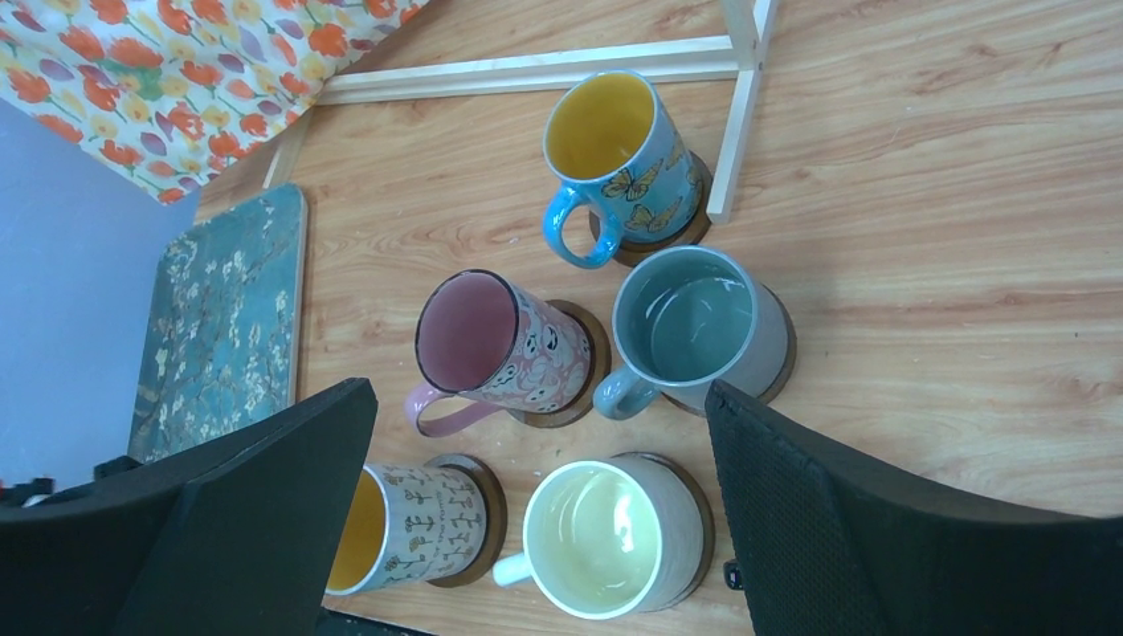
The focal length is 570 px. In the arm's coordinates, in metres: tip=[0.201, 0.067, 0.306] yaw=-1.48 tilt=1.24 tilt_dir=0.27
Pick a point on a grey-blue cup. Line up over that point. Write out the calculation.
Grey-blue cup: at (699, 325)
Where the gripper would land: (746, 463)
Error right in the image ≈ -0.020 m
Error up in the image ≈ 0.100 m
Image right, in the arm's axes = (cos(yaw), sin(yaw)) = (cos(-1.48), sin(-1.48)) = (0.091, -0.996)
Image up, in the arm's axes = (-sin(yaw), cos(yaw)) = (0.996, 0.091)
Move = error right × image right + error up × image up = -0.020 × (0.091, -0.996) + 0.100 × (0.996, 0.091) = (0.098, 0.029) m
Target = tip + move = (0.201, 0.067) + (0.098, 0.029) = (0.299, 0.096) m
Distance to move = √(0.098² + 0.029²) = 0.102 m
Lined up before moving (within 0.02 m)? 0.102 ≥ 0.02, so no
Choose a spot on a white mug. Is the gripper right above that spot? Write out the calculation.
White mug: at (609, 559)
Where the gripper would land: (746, 463)
Error right in the image ≈ -0.102 m
Error up in the image ≈ -0.065 m
Image right, in the arm's axes = (cos(yaw), sin(yaw)) = (cos(-1.48), sin(-1.48)) = (0.091, -0.996)
Image up, in the arm's axes = (-sin(yaw), cos(yaw)) = (0.996, 0.091)
Move = error right × image right + error up × image up = -0.102 × (0.091, -0.996) + (-0.065) × (0.996, 0.091) = (-0.074, 0.096) m
Target = tip + move = (0.201, 0.067) + (-0.074, 0.096) = (0.127, 0.163) m
Distance to move = √((-0.074)² + 0.096²) = 0.121 m
Lined up (within 0.02 m)? 0.121 ≥ 0.02, so no
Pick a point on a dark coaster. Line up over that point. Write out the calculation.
Dark coaster: at (543, 420)
Where the gripper would land: (746, 463)
Error right in the image ≈ -0.158 m
Error up in the image ≈ 0.040 m
Image right, in the arm's axes = (cos(yaw), sin(yaw)) = (cos(-1.48), sin(-1.48)) = (0.091, -0.996)
Image up, in the arm's axes = (-sin(yaw), cos(yaw)) = (0.996, 0.091)
Move = error right × image right + error up × image up = -0.158 × (0.091, -0.996) + 0.040 × (0.996, 0.091) = (0.025, 0.161) m
Target = tip + move = (0.201, 0.067) + (0.025, 0.161) = (0.226, 0.228) m
Distance to move = √(0.025² + 0.161²) = 0.163 m
Lined up before moving (within 0.02 m)? 0.163 ≥ 0.02, so no
